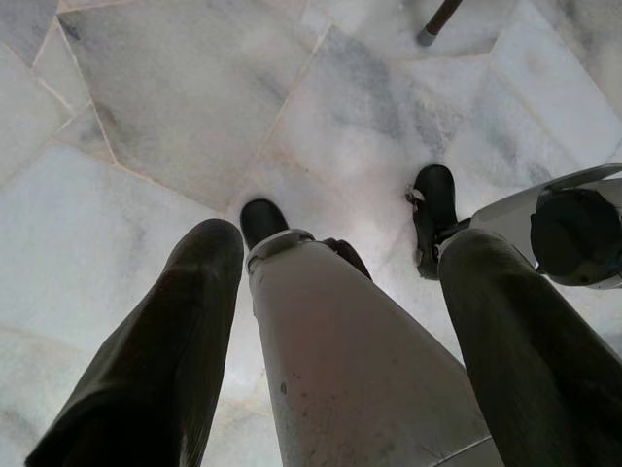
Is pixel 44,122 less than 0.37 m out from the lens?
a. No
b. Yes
a
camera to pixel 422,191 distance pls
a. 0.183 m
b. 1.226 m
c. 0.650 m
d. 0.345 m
c
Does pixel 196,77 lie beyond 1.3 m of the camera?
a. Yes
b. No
b
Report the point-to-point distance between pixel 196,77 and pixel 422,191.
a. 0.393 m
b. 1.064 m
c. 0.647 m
a
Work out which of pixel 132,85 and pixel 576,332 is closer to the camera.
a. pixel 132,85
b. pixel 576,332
b
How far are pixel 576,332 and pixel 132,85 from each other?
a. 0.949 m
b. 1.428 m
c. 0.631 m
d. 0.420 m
c
